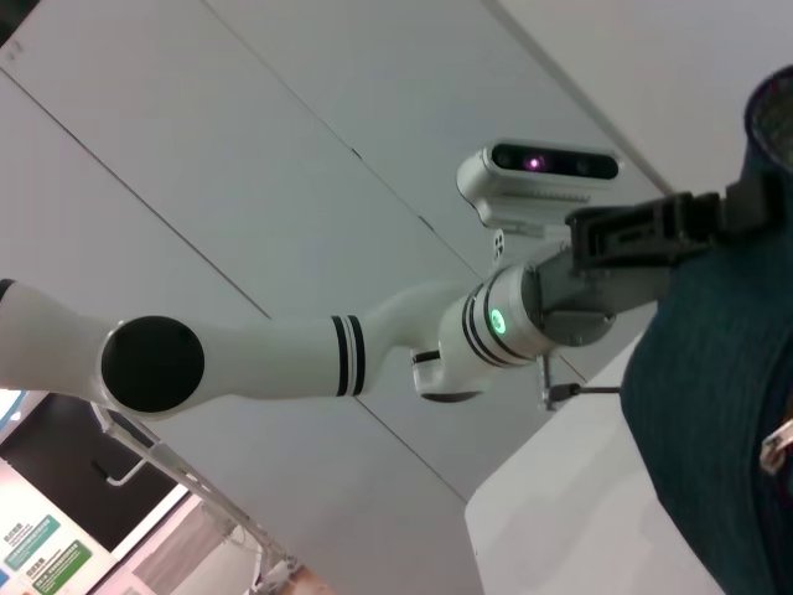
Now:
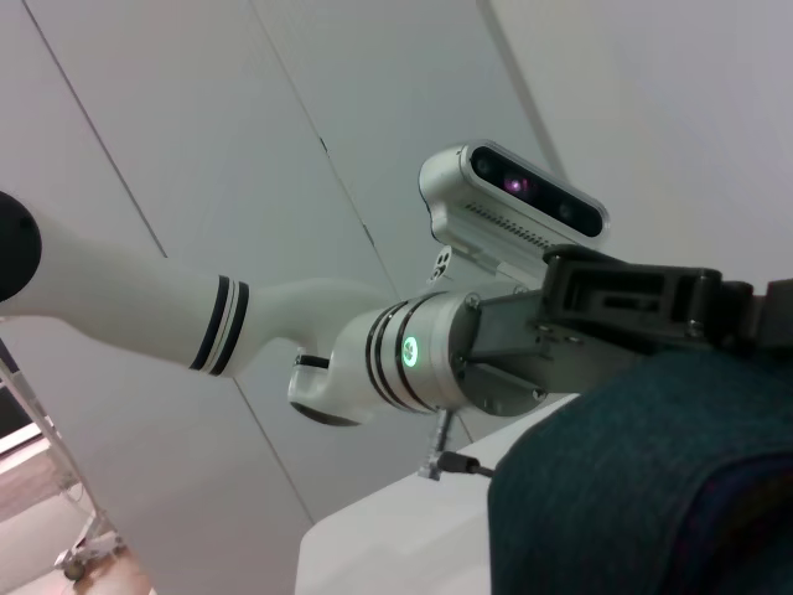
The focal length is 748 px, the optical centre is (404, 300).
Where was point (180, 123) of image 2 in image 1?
[230, 182]
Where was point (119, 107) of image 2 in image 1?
[174, 185]
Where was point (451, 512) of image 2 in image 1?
[584, 449]
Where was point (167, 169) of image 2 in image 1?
[233, 225]
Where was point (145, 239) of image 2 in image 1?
[234, 294]
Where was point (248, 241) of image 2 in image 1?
[322, 265]
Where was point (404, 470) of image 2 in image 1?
[528, 427]
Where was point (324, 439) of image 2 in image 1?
[446, 421]
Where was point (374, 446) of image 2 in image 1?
[494, 414]
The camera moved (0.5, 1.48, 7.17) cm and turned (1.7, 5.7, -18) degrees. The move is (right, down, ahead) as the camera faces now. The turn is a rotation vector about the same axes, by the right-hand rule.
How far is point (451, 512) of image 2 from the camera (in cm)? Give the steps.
Match in image 1: (584, 449)
Lens distortion: small
Corrected for the turn = (584, 449) rotated by (-1.7, -5.7, 18) degrees = (452, 506)
Parallax in y = 506 - 512 = -6 px, too small to triangulate
Depth ≈ 57.0 cm
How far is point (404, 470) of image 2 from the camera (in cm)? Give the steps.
Match in image 1: (528, 427)
Lens distortion: small
Corrected for the turn = (528, 427) rotated by (-1.7, -5.7, 18) degrees = (406, 469)
Parallax in x = 406 - 404 = 2 px, too small to triangulate
Depth ≈ 141.6 cm
